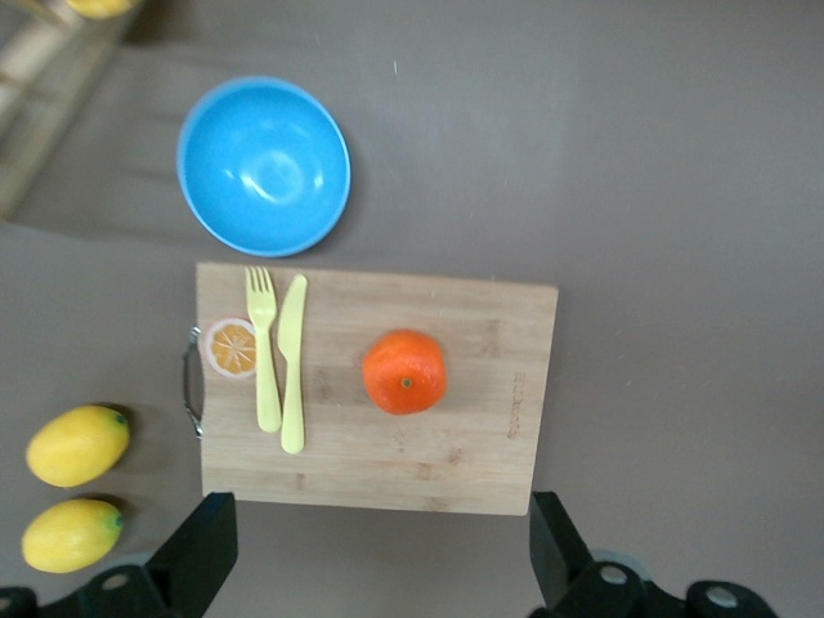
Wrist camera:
the orange seen at (404, 367) physical width = 0.07 m
farther target (the cutting board seen at (458, 456), the orange seen at (404, 367)) = The cutting board
